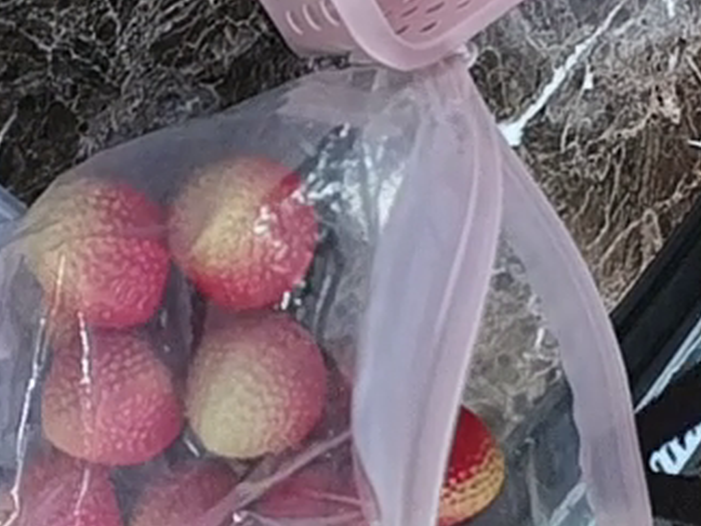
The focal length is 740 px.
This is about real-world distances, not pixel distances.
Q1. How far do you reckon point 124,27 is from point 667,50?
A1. 27.1 cm

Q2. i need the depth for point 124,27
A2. 23.4 cm

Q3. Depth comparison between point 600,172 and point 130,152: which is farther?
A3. Point 600,172

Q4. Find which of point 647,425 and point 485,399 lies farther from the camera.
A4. Point 485,399

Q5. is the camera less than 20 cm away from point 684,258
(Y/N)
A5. N

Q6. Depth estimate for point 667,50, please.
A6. 35.2 cm

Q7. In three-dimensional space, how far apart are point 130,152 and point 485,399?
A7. 18.8 cm

